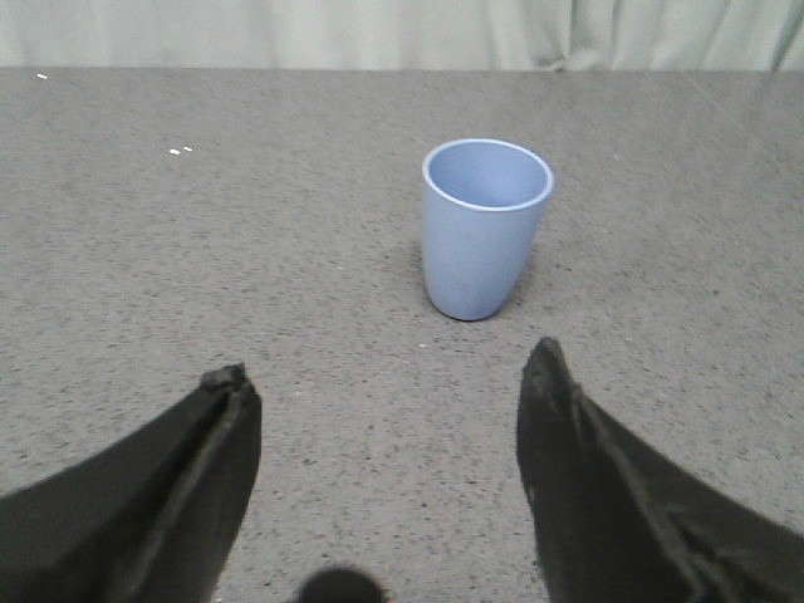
I'm curious how long the blue cup seen at [486, 187] is. Use inches.
=> 4.6 inches
How wide must the gripper open to fit around the blue cup seen at [486, 187], in inches?
=> 2.7 inches
Please tell me the depth of the blue cup seen at [486, 187] as seen from the camera. Use inches.
=> 16.5 inches
